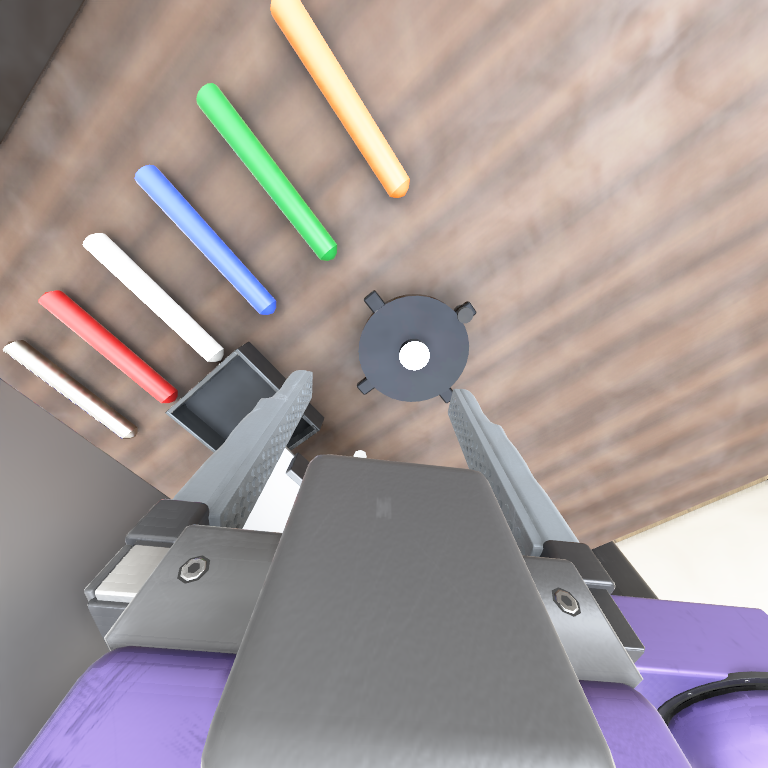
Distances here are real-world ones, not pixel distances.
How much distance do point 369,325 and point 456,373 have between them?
0.083 m

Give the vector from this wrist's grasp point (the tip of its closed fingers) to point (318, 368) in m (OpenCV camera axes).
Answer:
(-0.062, -0.020, 0.109)

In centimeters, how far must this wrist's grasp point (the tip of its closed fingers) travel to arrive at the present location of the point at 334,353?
11.7

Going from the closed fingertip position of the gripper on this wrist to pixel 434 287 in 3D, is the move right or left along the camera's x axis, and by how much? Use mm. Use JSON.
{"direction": "right", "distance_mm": 44}

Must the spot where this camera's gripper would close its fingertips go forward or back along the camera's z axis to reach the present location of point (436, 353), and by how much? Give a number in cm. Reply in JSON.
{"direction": "forward", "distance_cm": 6.6}

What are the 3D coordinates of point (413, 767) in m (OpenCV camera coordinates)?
(0.002, 0.027, 0.020)

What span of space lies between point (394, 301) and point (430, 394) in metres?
0.085

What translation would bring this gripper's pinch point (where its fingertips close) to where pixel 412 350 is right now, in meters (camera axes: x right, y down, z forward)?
(0.024, -0.031, 0.057)

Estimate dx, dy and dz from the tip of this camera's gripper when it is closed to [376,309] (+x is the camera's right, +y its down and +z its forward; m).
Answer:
(-0.005, -0.063, 0.054)

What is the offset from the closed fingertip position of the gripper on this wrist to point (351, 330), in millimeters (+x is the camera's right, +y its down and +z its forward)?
(-29, -54, 94)

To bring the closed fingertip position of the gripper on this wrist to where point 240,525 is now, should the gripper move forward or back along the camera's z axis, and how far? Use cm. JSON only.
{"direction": "back", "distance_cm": 8.4}

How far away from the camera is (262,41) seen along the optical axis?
0.186 m

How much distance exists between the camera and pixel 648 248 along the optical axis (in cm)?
23.3

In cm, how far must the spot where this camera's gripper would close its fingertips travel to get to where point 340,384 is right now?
12.3

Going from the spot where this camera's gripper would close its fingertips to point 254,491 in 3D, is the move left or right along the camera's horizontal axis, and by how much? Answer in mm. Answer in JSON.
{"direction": "left", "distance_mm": 41}

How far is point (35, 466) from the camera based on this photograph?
9.2 cm

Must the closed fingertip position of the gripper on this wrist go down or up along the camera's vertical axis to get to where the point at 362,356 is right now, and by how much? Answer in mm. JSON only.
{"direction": "up", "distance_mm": 28}

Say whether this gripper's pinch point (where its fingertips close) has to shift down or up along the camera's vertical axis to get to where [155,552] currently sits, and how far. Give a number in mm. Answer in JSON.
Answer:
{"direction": "down", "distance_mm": 30}

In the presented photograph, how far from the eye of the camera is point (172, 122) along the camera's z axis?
203mm

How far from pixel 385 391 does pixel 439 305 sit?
84 millimetres
